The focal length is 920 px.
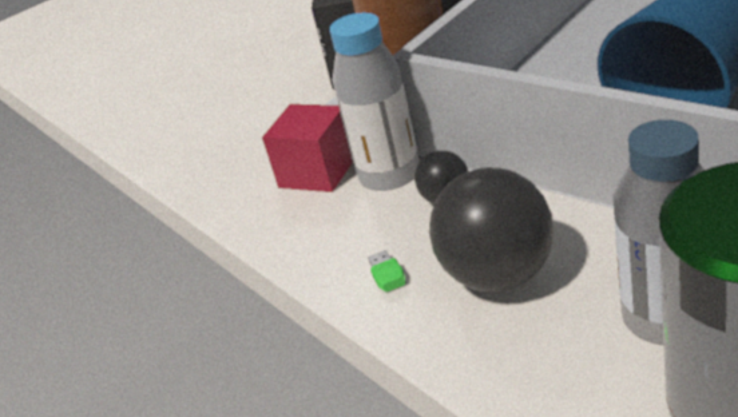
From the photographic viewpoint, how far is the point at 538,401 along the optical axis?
437 millimetres

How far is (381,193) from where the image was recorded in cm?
59.9

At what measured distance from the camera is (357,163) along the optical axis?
59.8 cm

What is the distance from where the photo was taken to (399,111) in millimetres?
573

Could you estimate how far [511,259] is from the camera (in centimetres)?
46.3

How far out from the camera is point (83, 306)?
5.967 feet

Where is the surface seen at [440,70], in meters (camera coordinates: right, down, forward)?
(0.044, -0.085, 0.562)

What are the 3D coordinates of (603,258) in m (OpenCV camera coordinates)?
(0.129, 0.028, 0.506)

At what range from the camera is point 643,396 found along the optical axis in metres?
0.427

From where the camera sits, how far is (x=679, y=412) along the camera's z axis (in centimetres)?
39.5

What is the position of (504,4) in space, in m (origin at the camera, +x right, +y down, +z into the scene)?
(0.098, -0.147, 0.657)

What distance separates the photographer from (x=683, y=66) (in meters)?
0.611
